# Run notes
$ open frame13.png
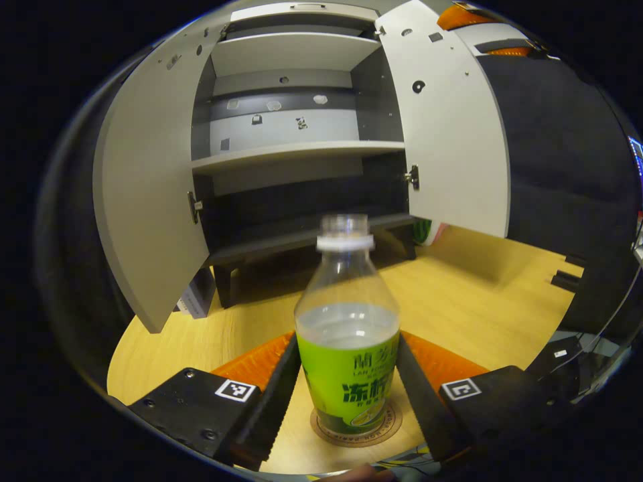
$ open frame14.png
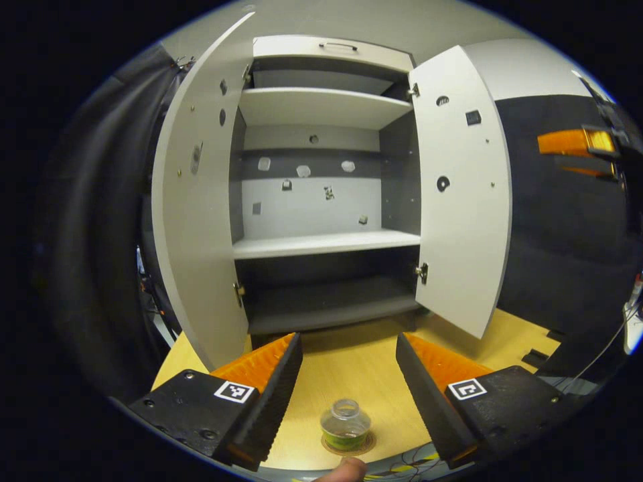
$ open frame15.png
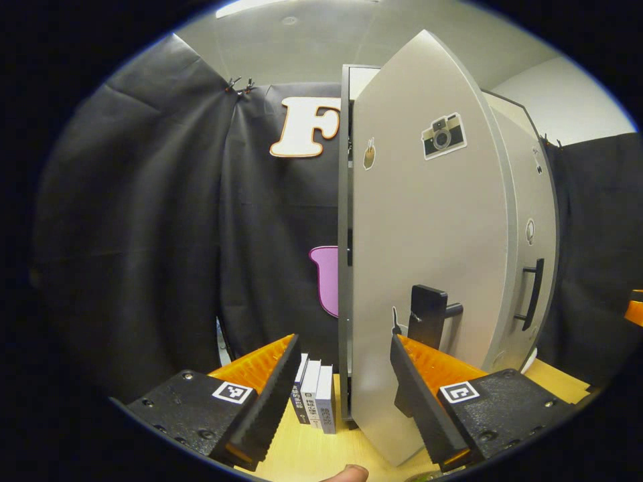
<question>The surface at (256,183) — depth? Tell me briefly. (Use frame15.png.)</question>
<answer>That's 67.2 centimeters.</answer>
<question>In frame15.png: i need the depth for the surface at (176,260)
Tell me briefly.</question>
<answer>It's about 44.9 centimeters away.</answer>
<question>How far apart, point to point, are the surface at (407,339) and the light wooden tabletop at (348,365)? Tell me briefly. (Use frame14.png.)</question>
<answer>Straight line: 43.2 centimeters.</answer>
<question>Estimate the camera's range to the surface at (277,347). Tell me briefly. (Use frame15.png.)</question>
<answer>Depth: 12.2 centimeters.</answer>
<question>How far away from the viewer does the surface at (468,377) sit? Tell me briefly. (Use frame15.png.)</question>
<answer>I'd say 6.6 centimeters.</answer>
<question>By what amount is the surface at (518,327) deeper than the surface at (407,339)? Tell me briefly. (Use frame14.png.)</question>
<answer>The surface at (518,327) is 28.8 centimeters farther back.</answer>
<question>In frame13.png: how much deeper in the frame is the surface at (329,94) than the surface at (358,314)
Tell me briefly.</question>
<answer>Estimated 46.9 centimeters.</answer>
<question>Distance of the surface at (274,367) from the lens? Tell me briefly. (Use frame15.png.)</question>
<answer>About 9.5 centimeters from the camera.</answer>
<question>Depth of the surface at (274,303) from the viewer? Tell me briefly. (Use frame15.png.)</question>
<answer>Looks like 70.2 centimeters.</answer>
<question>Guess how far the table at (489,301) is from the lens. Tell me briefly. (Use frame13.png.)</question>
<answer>Roughly 29.2 centimeters from the viewpoint.</answer>
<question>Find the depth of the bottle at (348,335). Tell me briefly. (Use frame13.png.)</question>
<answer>Close to 9.7 centimeters.</answer>
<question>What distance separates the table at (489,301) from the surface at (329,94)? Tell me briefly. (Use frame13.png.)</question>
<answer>Roughly 81.3 centimeters in a straight line.</answer>
